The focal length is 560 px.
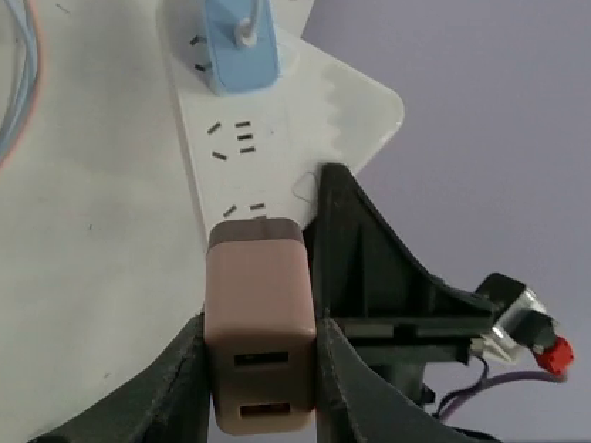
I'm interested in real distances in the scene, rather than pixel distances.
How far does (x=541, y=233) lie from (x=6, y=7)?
0.596 m

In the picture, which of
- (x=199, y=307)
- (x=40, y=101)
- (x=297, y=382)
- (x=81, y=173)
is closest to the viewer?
(x=297, y=382)

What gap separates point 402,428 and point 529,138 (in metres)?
0.647

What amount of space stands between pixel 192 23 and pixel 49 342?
0.229m

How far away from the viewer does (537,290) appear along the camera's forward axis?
2.129 feet

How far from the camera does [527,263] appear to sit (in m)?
0.652

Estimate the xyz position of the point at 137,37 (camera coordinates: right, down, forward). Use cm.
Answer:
(-9.4, -10.9, 32.9)

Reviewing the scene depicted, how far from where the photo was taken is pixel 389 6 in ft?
2.250

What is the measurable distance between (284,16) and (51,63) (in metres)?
0.343

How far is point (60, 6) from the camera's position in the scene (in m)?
0.261

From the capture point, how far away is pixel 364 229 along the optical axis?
0.939 feet

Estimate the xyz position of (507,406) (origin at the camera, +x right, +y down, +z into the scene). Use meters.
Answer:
(0.254, 0.222, 0.653)

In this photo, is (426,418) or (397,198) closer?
(426,418)

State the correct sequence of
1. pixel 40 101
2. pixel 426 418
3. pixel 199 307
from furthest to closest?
pixel 199 307 → pixel 40 101 → pixel 426 418

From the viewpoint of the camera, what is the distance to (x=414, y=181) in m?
0.677

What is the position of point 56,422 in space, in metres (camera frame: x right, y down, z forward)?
(-0.177, 0.149, 0.405)

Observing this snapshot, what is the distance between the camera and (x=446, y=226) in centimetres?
66.9

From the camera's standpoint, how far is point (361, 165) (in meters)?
0.291

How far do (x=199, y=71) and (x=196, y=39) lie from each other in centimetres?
1.4

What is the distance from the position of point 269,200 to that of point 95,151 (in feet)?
0.401

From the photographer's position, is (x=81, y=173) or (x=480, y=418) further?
(x=480, y=418)

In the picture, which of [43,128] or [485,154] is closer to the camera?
[43,128]

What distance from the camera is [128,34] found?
1.050 feet
